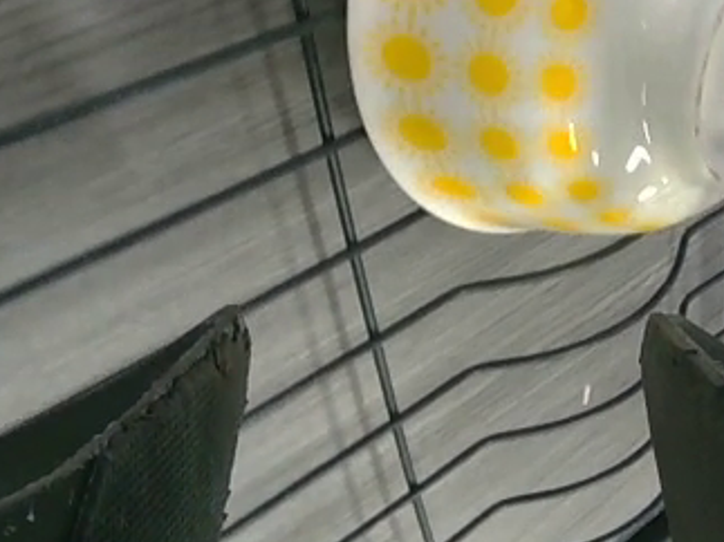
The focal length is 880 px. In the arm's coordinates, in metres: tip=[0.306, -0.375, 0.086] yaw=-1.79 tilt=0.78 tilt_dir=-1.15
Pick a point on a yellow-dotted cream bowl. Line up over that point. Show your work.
Yellow-dotted cream bowl: pixel (608, 5)
Where the gripper would land: (268, 197)
Error right in the image: about 0.032 m
Error up in the image: about 0.050 m
Image right, in the arm's axes = (cos(yaw), sin(yaw)) = (cos(-1.79), sin(-1.79)) = (-0.217, -0.976)
Image up, in the arm's axes = (-sin(yaw), cos(yaw)) = (0.976, -0.217)
Move = error right * image right + error up * image up = 0.032 * (-0.217, -0.976) + 0.050 * (0.976, -0.217) = (0.042, -0.042) m
New position = tip + move = (0.306, -0.375) + (0.042, -0.042) = (0.348, -0.417) m
Distance to move = sqrt(0.042^2 + (-0.042)^2) = 0.059 m
Lined up before the move (within 0.02 m)? 0.059 >= 0.02, so no
